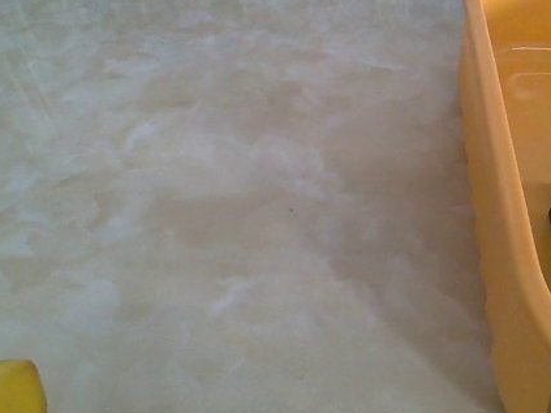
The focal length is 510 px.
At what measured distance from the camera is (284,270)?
0.191 m

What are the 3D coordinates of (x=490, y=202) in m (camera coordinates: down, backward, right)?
(-0.001, -0.142, 0.060)

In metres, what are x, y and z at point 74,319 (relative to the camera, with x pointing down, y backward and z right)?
(0.040, -0.184, -0.071)

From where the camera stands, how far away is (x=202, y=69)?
0.935 feet

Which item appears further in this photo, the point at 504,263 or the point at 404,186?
the point at 404,186

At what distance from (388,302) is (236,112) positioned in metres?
0.127

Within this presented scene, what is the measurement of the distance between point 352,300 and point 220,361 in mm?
50

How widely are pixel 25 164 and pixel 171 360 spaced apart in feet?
0.425

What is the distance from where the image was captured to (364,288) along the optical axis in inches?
7.22

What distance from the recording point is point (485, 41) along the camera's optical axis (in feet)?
0.548

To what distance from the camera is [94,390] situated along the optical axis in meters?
0.166

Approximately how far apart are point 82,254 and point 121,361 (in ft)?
0.170

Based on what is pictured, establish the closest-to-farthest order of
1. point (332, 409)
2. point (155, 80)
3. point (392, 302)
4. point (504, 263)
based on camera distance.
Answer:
point (504, 263), point (332, 409), point (392, 302), point (155, 80)

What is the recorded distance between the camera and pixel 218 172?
0.752 feet

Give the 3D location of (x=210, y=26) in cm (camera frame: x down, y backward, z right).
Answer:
(-11.1, -31.6, -4.0)

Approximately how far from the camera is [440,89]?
0.847ft

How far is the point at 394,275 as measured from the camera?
0.611 feet

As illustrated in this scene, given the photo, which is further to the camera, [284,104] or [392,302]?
[284,104]

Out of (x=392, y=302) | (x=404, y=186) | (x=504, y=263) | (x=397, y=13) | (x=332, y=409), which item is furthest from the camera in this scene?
(x=397, y=13)

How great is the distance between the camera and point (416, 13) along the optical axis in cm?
31.1

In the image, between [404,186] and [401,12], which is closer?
[404,186]

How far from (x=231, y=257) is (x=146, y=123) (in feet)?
0.318

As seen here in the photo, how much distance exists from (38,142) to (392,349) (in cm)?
19.2
